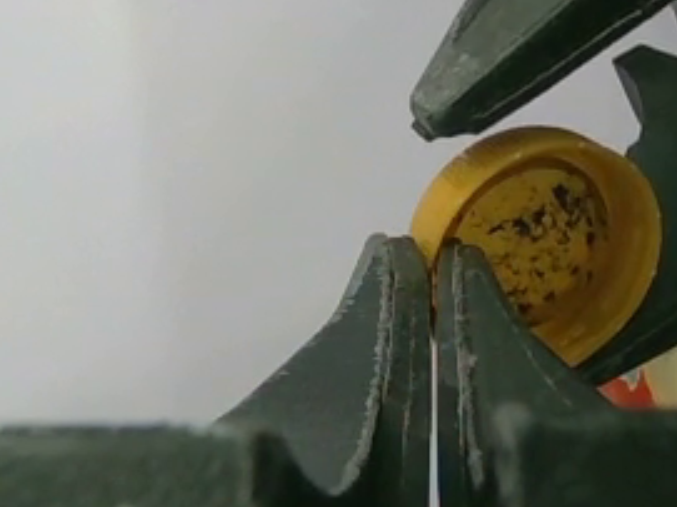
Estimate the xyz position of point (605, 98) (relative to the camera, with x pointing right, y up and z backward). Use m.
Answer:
(0.232, 0.134, -0.826)

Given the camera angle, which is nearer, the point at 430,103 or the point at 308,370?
the point at 308,370

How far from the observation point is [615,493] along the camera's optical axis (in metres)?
0.033

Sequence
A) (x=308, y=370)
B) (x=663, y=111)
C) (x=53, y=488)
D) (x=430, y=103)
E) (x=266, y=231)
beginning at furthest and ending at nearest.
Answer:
(x=266, y=231) > (x=663, y=111) > (x=430, y=103) > (x=308, y=370) > (x=53, y=488)

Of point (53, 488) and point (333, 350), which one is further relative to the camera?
point (333, 350)

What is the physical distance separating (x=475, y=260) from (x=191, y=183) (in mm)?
615

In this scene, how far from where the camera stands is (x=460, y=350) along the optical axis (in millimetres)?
100

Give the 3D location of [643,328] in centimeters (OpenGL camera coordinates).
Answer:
(5.0, -1.2, -15.8)

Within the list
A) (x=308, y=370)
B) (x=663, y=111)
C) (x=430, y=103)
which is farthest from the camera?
(x=663, y=111)

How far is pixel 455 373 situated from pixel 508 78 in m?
0.057

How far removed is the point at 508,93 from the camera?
138 mm

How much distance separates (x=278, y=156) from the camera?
75.0cm

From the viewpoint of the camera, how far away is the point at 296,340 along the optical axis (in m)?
0.731

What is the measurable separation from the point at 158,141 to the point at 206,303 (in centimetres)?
12.4

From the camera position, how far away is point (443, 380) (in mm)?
94

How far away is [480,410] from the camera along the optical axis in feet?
0.275

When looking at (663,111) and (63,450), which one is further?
(663,111)

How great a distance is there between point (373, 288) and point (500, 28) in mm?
47

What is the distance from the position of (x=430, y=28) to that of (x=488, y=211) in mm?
665

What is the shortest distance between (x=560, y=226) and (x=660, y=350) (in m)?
0.030

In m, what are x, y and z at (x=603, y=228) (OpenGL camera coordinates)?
(0.041, 0.004, -0.151)

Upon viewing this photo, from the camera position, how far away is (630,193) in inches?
5.80

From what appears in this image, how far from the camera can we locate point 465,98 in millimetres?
136
